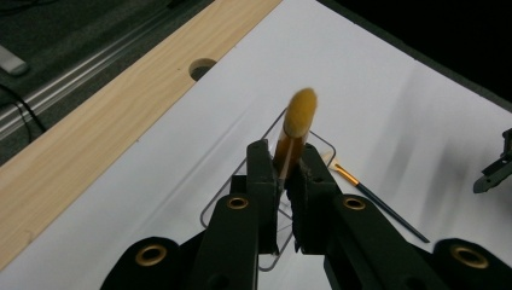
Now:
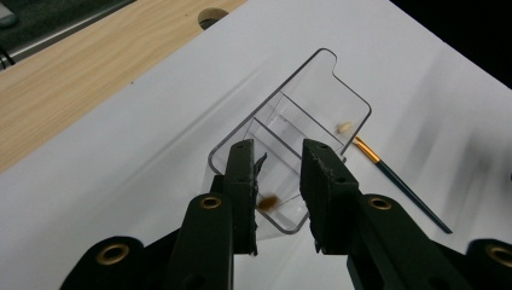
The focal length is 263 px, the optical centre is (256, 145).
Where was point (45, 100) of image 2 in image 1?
[68, 163]
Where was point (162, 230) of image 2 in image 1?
hidden
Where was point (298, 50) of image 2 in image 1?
[279, 89]
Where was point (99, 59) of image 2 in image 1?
[108, 121]
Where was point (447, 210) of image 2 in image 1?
[424, 222]
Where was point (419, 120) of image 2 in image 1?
[395, 139]
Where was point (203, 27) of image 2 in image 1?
[195, 78]
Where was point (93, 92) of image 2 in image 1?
[106, 151]
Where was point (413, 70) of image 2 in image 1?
[387, 92]
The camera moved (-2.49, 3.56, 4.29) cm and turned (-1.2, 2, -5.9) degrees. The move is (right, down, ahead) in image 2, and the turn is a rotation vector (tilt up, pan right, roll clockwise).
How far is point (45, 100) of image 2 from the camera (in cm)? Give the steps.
In image 1: (68, 163)
Lens distortion: small
Corrected for the turn = (68, 163) rotated by (1.2, -2, 5.9) degrees = (53, 137)
Parallax in y = 137 - 100 = 37 px
Pixels from centre = 137 - 145 = -8 px
Depth = (focal length * move down - pixels from centre * move ahead) / parallax = (263 * 3.56 - (-8) * 4.29) / 37 = (936.28 - (-34.32)) / 37 = 970.6 / 37 = 26.2 cm
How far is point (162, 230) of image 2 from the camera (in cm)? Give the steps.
In image 1: hidden, so can't triangulate
Estimated depth ≈ 21.2 cm
